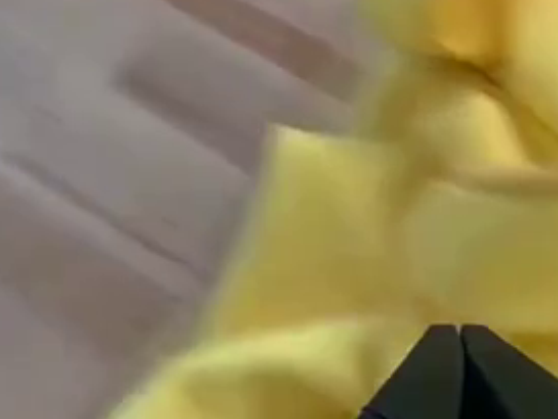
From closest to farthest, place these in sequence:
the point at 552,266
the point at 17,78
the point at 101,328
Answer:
the point at 552,266 < the point at 101,328 < the point at 17,78

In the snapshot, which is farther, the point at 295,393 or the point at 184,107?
the point at 184,107

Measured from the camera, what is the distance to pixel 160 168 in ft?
0.927

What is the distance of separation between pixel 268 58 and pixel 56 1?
0.310ft

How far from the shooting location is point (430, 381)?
7.9 cm

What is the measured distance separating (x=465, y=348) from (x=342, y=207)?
0.084 metres

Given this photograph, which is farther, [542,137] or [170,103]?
[170,103]

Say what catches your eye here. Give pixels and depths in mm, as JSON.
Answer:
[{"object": "yellow towel", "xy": [554, 260], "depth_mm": 140}]

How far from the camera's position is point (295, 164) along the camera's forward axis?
0.176m

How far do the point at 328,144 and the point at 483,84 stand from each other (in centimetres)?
4.3

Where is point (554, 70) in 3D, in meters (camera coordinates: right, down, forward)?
(0.062, -0.032, 0.143)

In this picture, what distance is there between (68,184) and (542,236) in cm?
20.6

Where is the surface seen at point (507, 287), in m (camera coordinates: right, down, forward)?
(0.052, 0.018, 0.145)

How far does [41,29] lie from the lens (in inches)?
11.94

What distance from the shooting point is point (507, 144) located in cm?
14.8

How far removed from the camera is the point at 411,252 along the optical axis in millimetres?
159

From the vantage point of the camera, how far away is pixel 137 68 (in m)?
0.292

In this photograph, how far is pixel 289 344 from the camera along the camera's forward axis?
6.43 inches
